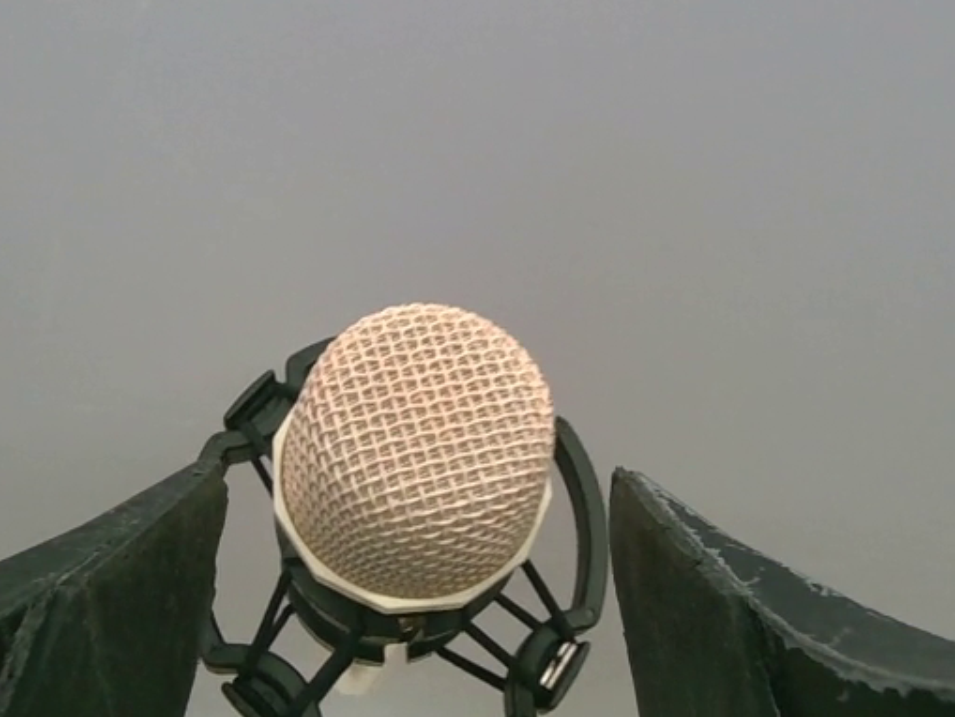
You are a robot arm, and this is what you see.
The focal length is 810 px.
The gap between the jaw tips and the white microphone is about three centimetres.
